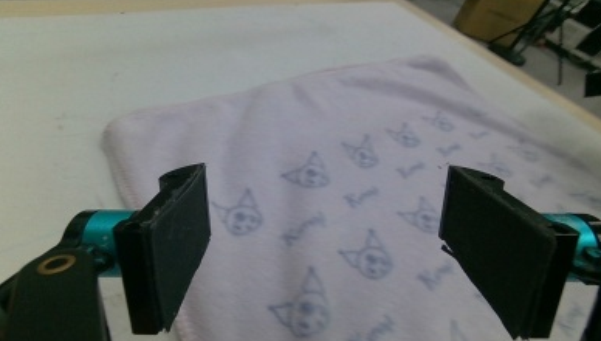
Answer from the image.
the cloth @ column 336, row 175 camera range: 8.9 inches
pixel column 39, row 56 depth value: 9.0 inches
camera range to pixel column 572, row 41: 106.5 inches
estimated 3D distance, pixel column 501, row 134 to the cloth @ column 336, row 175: 7.7 inches
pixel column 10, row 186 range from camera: 6.3 inches
